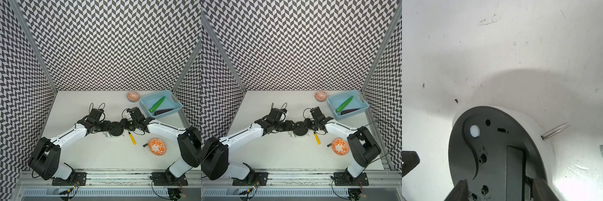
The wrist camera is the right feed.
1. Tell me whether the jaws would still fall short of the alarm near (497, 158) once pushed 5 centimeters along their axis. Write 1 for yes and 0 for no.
0
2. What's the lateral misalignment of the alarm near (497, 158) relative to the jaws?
0.9 centimeters to the right
